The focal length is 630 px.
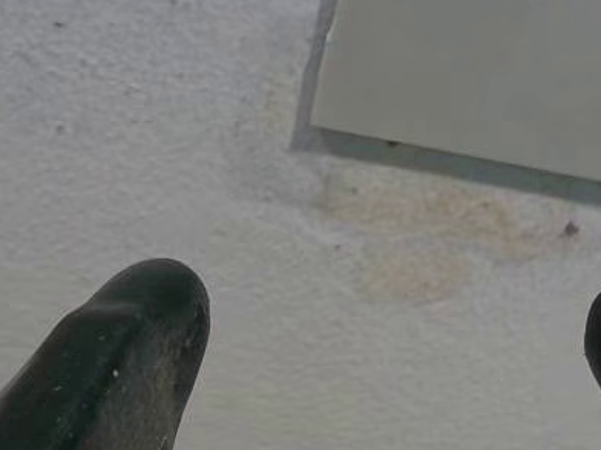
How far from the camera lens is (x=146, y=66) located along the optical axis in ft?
0.557

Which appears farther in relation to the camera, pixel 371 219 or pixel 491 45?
pixel 371 219

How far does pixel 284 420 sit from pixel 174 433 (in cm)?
14.0

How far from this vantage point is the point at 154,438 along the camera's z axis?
8.0cm

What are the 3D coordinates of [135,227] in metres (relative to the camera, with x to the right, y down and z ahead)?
(-0.049, 0.001, 0.190)

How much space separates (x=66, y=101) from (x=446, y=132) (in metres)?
0.104

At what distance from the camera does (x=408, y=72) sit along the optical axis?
0.164 metres

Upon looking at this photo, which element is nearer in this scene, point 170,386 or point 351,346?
point 170,386

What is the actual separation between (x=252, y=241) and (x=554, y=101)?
0.096 metres

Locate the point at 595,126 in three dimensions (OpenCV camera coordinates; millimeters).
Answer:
(82, -28, 166)

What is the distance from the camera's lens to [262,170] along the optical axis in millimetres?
181

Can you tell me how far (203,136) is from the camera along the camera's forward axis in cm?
17.8

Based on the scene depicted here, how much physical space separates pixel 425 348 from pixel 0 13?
158 mm

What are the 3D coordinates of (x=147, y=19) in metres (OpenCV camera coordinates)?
(-0.039, -0.053, 0.165)

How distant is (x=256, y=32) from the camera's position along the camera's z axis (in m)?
0.165

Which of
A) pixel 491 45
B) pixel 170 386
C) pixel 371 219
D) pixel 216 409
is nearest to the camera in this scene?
pixel 170 386

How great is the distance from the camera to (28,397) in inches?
2.54

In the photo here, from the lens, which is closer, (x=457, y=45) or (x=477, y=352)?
(x=457, y=45)

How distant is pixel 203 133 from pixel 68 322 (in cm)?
10.7

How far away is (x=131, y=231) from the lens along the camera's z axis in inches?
7.51

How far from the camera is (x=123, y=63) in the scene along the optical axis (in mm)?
170

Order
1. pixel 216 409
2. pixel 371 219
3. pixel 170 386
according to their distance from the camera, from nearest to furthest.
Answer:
pixel 170 386 → pixel 371 219 → pixel 216 409

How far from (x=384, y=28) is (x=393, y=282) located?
3.11 inches
